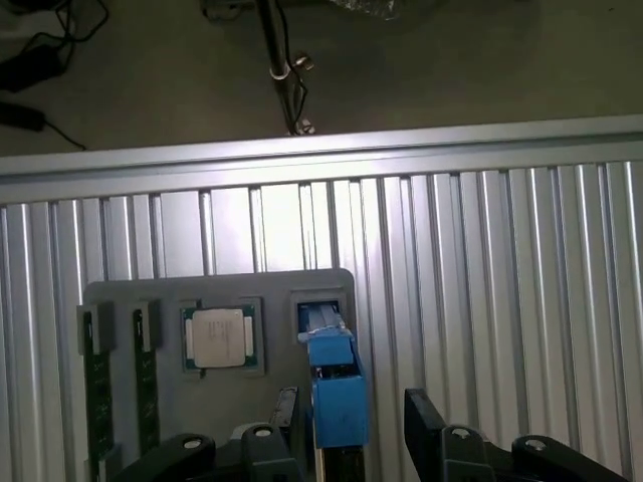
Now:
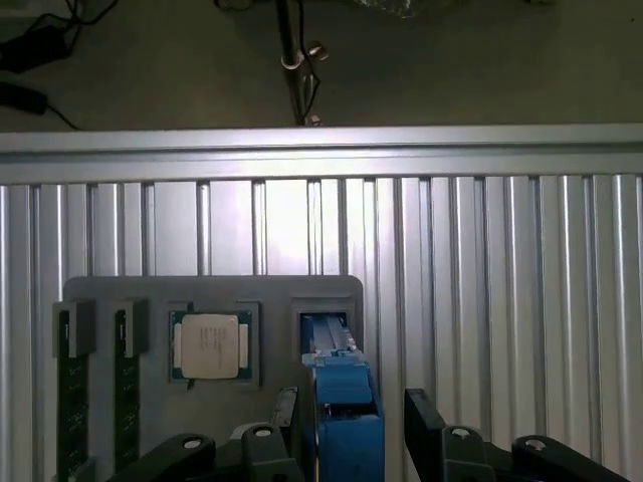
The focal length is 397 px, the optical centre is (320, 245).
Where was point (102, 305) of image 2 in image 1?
[120, 306]
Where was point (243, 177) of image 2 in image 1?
[240, 184]
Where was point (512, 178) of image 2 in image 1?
[484, 172]
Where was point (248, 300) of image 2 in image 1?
[251, 295]
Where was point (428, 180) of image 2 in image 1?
[408, 178]
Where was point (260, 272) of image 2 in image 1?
[260, 270]
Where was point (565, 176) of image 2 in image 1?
[532, 168]
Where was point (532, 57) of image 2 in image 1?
[516, 51]
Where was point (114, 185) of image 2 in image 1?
[123, 198]
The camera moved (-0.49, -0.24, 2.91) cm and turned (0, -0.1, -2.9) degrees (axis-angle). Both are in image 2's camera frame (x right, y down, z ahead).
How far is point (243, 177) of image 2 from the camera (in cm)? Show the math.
Match in image 1: (240, 184)
Lens distortion: small
Without the rotation = (240, 184) rotated by (0, 0.1, 2.9) degrees = (244, 180)
Disparity in y = 180 - 177 = 3 px, too small to triangulate
Estimated depth ~ 28.1 cm
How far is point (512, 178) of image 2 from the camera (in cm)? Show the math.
Match in image 1: (484, 172)
Lens distortion: small
Without the rotation = (484, 172) rotated by (0, 0.1, 2.9) degrees = (488, 180)
Disparity in x = 488 - 512 = -24 px
Pixels from centre = 488 - 320 = 168 px
Depth = (focal length * move right - pixels from centre * move ahead) / disparity = (397 * (-0.49) - 168 * 2.91) / (-24) = (-194.53 - 488.88) / (-24) = -683.41 / (-24) = 28.5 cm
